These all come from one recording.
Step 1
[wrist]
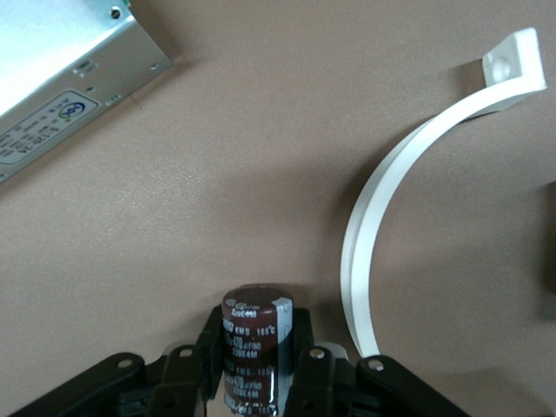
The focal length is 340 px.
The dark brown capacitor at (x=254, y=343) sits 0.129 meters from the camera.
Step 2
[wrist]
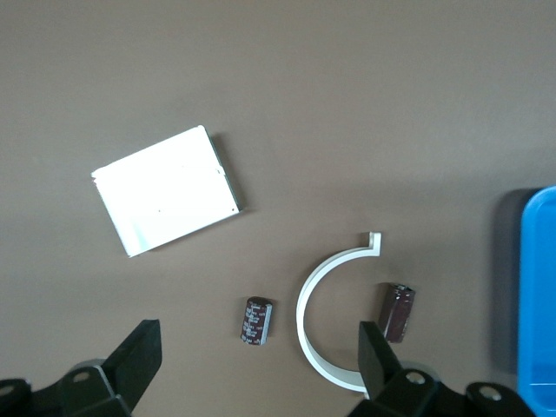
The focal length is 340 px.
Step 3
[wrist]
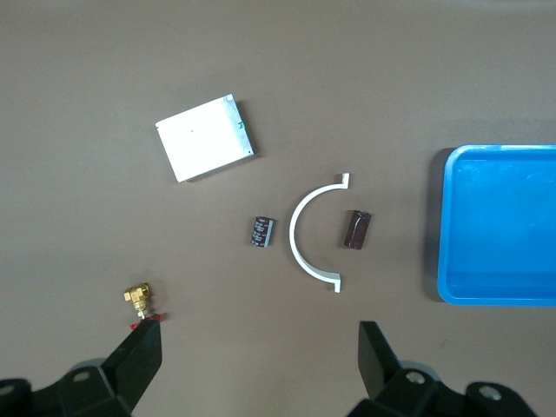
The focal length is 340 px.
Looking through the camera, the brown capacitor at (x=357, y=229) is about 0.551 meters away.
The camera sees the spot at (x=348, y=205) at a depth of 0.573 meters.
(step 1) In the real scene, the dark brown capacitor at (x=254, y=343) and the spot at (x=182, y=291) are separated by 0.048 meters, point to point.
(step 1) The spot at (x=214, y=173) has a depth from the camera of 0.156 meters.
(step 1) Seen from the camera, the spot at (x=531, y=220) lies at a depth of 0.156 meters.
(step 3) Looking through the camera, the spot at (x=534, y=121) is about 0.546 meters away.
